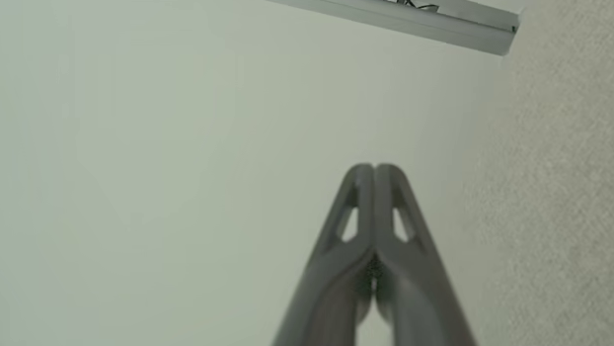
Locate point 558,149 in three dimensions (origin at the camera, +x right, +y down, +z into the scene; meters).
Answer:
(0.140, -0.013, 0.256)

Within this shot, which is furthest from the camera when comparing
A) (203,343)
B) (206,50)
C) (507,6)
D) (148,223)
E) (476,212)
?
(203,343)

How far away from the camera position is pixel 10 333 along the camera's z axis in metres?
1.205

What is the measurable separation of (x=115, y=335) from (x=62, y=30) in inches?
28.77

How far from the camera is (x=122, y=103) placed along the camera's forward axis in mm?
798

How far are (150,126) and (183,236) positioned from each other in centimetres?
24.4

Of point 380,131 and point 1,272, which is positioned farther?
point 1,272

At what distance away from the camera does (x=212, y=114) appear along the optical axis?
79.1 cm

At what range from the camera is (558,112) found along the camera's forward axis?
0.264m

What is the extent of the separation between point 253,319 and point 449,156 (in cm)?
59.0

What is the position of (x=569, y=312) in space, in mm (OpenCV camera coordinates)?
(125, 68, 219)

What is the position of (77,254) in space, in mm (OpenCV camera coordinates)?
(-441, 158, 1017)

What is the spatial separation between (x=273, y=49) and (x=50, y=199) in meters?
0.509

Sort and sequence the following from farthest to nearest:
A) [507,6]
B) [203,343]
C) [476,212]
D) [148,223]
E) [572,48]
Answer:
[203,343], [148,223], [507,6], [476,212], [572,48]

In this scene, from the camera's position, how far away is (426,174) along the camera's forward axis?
81.8 cm

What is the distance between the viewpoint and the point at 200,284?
104.5 cm

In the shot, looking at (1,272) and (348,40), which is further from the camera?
(1,272)

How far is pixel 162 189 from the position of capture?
35.22 inches

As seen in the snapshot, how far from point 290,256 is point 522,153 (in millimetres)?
715

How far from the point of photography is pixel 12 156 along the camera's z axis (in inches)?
34.72

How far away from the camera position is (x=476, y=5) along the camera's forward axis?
644 millimetres

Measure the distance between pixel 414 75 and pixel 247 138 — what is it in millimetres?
289

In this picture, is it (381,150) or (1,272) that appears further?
(1,272)
